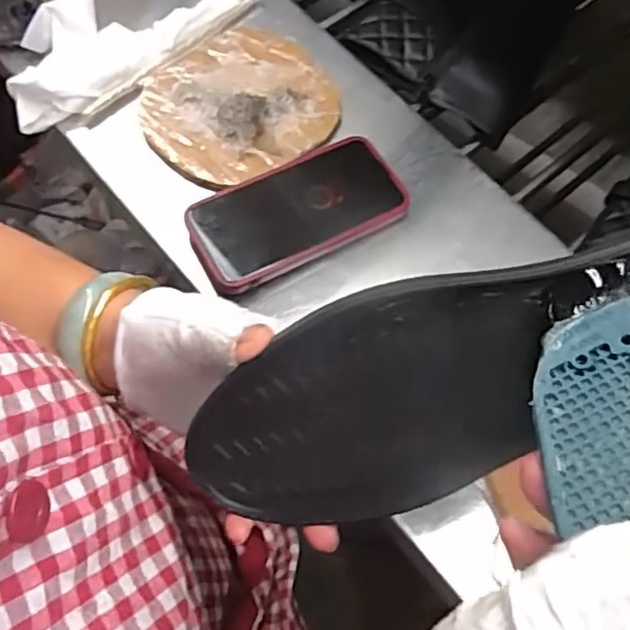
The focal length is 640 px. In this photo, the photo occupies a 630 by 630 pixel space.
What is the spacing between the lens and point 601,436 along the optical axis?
0.640 ft

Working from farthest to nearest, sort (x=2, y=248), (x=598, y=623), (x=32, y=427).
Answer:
(x=2, y=248)
(x=32, y=427)
(x=598, y=623)

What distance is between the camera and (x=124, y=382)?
318 mm

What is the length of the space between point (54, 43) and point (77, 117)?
71mm

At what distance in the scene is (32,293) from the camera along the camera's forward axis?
0.353 metres

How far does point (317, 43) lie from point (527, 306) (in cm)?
42.0

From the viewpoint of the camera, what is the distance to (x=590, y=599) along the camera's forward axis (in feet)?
0.498

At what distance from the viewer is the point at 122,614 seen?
27.8 cm

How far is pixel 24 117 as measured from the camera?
20.67 inches

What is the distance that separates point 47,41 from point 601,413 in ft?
1.749

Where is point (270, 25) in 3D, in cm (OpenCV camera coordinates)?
(-4.1, -26.6, 58.5)

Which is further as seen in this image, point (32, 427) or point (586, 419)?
point (32, 427)

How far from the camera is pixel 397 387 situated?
247 mm

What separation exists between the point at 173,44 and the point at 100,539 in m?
0.424

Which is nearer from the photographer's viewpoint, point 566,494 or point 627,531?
point 627,531

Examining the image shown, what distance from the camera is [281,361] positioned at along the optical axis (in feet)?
0.837

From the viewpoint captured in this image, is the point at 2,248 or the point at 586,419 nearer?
the point at 586,419

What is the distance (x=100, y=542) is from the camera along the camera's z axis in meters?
0.280

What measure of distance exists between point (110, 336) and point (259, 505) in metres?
0.122

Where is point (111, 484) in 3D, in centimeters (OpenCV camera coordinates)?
(-9.5, 7.9, 29.6)

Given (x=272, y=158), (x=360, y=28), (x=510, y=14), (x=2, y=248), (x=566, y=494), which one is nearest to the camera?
(x=566, y=494)

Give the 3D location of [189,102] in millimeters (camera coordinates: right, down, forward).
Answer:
(-104, -176, 527)

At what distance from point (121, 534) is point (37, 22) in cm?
44.3
